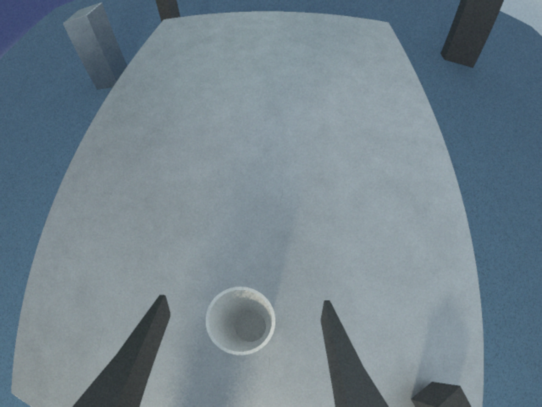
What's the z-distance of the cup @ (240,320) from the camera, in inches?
Around 13.1 inches.
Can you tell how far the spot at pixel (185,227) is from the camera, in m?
It's roughly 0.400 metres from the lens.
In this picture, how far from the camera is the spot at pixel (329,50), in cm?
About 62.1 centimetres from the camera.
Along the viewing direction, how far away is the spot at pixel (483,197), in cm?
The spot at pixel (483,197) sits about 109.8 centimetres away.
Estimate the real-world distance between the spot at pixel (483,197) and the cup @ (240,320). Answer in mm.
They're about 1347 millimetres apart.
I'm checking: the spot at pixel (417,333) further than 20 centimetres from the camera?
Yep.
